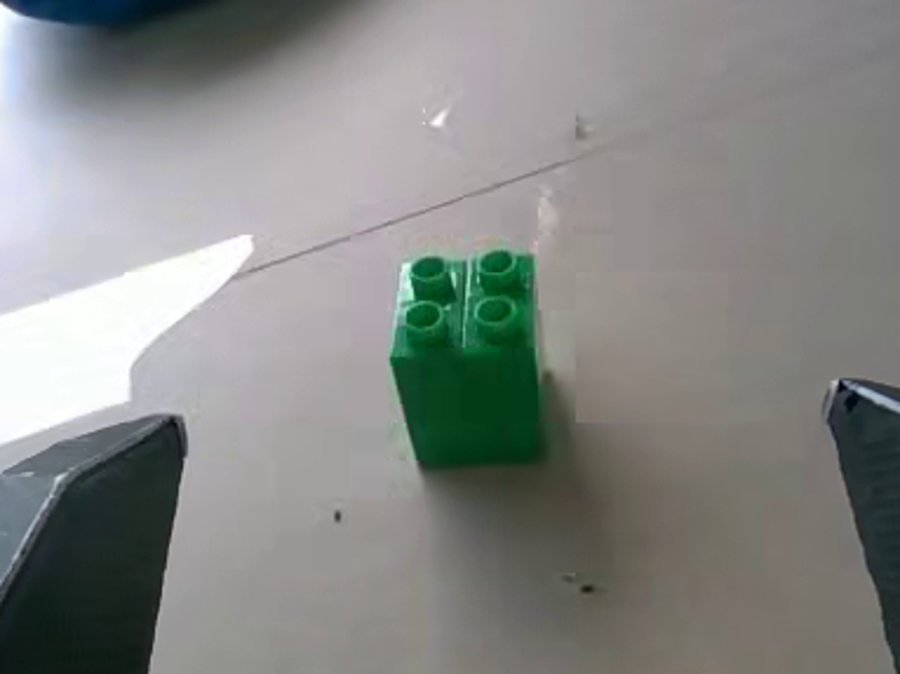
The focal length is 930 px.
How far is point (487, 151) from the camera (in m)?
0.318
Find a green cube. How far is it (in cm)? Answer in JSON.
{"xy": [464, 360], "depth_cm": 19.5}
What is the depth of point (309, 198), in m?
0.317
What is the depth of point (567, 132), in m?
0.318
